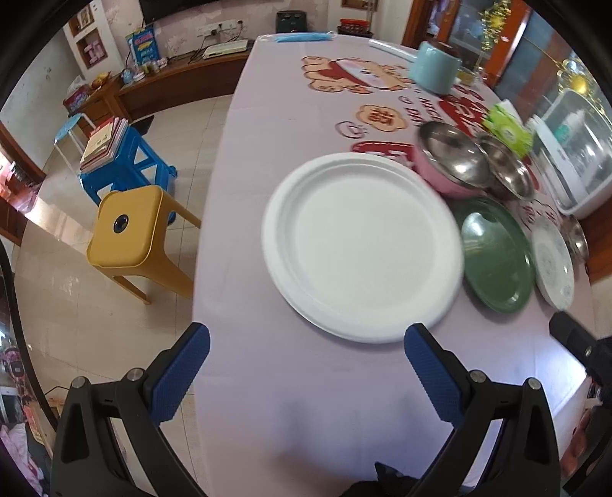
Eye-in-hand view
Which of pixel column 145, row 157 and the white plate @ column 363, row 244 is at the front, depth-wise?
white plate @ column 363, row 244

